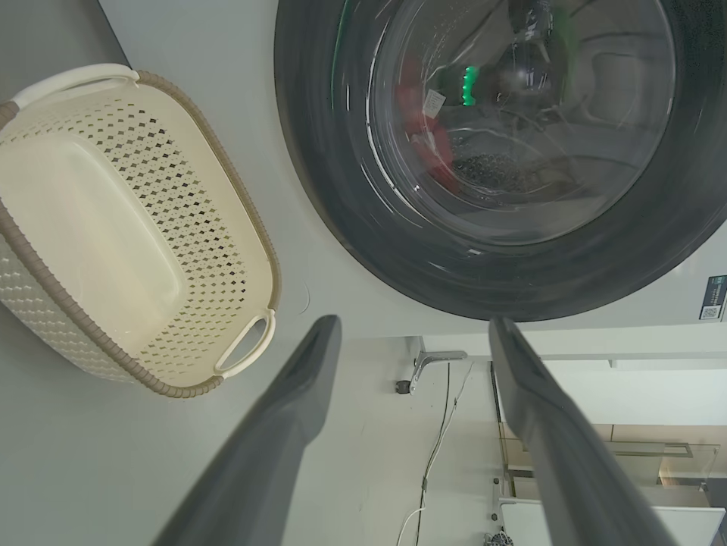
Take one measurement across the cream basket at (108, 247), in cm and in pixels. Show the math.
Physical size ≈ 23.2 cm
Edges: (21, 320), (224, 153)
Size in pixels = √((224 − 21)² + (320 − 153)²) = 263 px
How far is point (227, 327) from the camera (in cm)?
40.9
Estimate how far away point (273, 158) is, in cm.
44.2
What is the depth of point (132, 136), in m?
0.387
